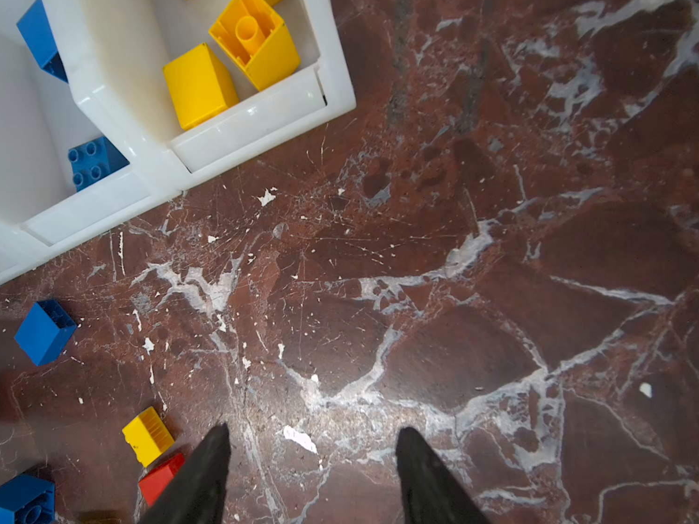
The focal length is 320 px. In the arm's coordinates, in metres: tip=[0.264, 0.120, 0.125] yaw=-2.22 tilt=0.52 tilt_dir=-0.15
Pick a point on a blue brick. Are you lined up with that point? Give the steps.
Blue brick: pixel (16, 510)
Where the gripper would land: (352, 338)
Gap right in the image ≈ -0.257 m
Gap up in the image ≈ -0.135 m
Image right, in the arm's axes = (cos(yaw), sin(yaw)) = (cos(-2.22), sin(-2.22)) = (-0.605, -0.797)
Image up, in the arm's axes = (-sin(yaw), cos(yaw)) = (0.797, -0.605)
Move = gap right × image right + gap up × image up = -0.257 × (-0.605, -0.797) + (-0.135) × (0.797, -0.605) = (0.048, 0.287) m
New position = tip + move = (0.264, 0.120) + (0.048, 0.287) = (0.312, 0.407) m
Length of the move = √(0.048² + 0.287²) = 0.291 m
Lined up (within 0.02 m)? 0.291 ≥ 0.02, so no
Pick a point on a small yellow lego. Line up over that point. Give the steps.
Small yellow lego: pixel (147, 434)
Where the gripper would land: (352, 338)
Gap right in the image ≈ -0.147 m
Gap up in the image ≈ -0.071 m
Image right, in the arm's axes = (cos(yaw), sin(yaw)) = (cos(-2.22), sin(-2.22)) = (-0.605, -0.797)
Image up, in the arm's axes = (-sin(yaw), cos(yaw)) = (0.797, -0.605)
Move = gap right × image right + gap up × image up = -0.147 × (-0.605, -0.797) + (-0.071) × (0.797, -0.605) = (0.032, 0.160) m
New position = tip + move = (0.264, 0.120) + (0.032, 0.160) = (0.296, 0.280) m
Length of the move = √(0.032² + 0.160²) = 0.163 m
Lined up before moving (within 0.02 m)? 0.163 ≥ 0.02, so no
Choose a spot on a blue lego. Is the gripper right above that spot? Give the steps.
Blue lego: pixel (44, 333)
Where the gripper would land: (352, 338)
Gap right in the image ≈ -0.241 m
Gap up in the image ≈ -0.006 m
Image right, in the arm's axes = (cos(yaw), sin(yaw)) = (cos(-2.22), sin(-2.22)) = (-0.605, -0.797)
Image up, in the arm's axes = (-sin(yaw), cos(yaw)) = (0.797, -0.605)
Move = gap right × image right + gap up × image up = -0.241 × (-0.605, -0.797) + (-0.006) × (0.797, -0.605) = (0.141, 0.196) m
New position = tip + move = (0.264, 0.120) + (0.141, 0.196) = (0.405, 0.316) m
Length of the move = √(0.141² + 0.196²) = 0.241 m
Lined up (within 0.02 m)? 0.241 ≥ 0.02, so no
